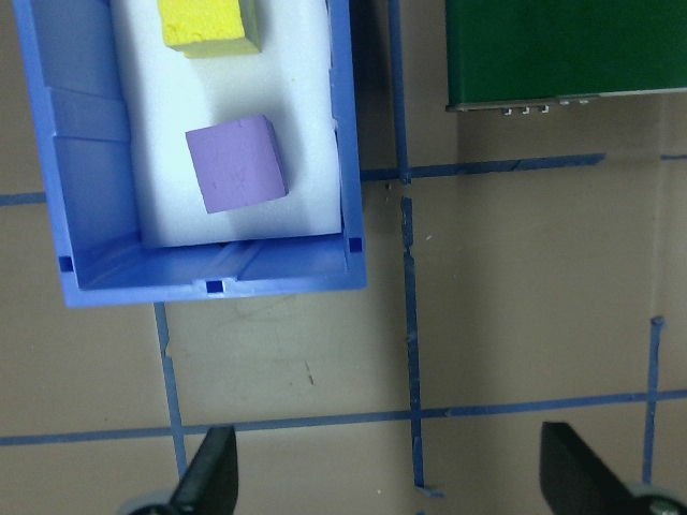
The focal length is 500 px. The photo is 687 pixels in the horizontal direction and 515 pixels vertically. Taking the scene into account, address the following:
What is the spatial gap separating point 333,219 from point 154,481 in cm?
33.9

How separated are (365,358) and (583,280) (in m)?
0.22

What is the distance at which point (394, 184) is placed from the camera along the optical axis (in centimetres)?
45.7

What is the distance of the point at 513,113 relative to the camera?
44.4cm

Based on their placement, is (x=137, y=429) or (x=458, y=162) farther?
(x=137, y=429)

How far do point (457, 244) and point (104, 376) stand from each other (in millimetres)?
370

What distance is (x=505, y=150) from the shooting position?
0.45 meters

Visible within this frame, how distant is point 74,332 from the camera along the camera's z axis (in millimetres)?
484

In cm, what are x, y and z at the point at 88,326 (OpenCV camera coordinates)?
(-25.2, 6.7, 48.3)

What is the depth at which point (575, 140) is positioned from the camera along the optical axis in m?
0.45

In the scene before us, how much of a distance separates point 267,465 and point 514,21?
46.5 cm

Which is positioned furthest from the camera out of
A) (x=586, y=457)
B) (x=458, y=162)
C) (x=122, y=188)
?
(x=458, y=162)

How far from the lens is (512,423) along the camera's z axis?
507mm

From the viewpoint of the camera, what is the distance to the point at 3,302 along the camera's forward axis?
0.48 metres

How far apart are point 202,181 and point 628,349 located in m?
0.43

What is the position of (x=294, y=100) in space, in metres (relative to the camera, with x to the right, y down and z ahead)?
(-0.044, -0.131, 0.412)

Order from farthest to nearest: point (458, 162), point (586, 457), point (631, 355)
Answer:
point (631, 355) → point (458, 162) → point (586, 457)

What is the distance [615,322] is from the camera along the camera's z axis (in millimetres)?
486

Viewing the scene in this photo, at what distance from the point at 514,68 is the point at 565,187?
5.49 inches

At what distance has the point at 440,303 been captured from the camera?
481 mm

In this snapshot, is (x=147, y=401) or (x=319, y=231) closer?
(x=319, y=231)

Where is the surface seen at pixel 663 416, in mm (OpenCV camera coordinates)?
(324, 163, 507)

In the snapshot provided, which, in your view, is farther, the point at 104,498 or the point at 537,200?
the point at 104,498
